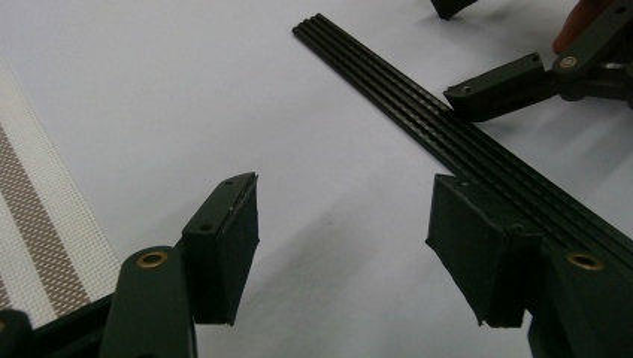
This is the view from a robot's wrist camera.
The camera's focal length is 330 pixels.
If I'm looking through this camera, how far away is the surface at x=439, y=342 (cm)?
11.8 centimeters
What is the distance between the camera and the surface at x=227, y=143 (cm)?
15.6 centimeters
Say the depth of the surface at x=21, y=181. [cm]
14.4 centimeters
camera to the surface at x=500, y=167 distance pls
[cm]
15.0 centimeters
